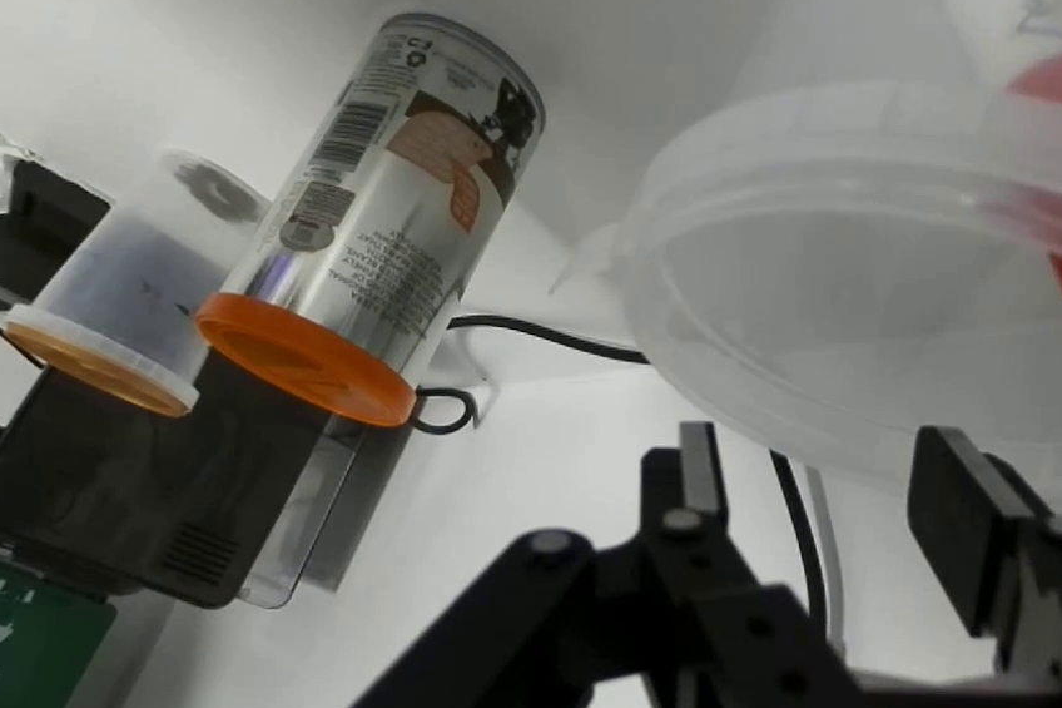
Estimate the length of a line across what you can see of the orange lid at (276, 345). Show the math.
Physical size ~ 7.5 cm
Endpoints: (200, 309), (411, 410)
Size in the image = sqrt((411 - 200)**2 + (410 - 309)**2) = 234 px
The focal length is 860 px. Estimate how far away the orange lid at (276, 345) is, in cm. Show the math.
Depth = focal length * physical size / size in the image = 860 * 7.5 / 234 = 27.6 cm
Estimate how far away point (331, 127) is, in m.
0.30
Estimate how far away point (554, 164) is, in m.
0.37
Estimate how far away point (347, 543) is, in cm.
76.2
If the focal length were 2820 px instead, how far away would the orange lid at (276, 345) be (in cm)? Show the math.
Depth = focal length * physical size / size in the image = 2820 * 7.5 / 234 = 90.4 cm
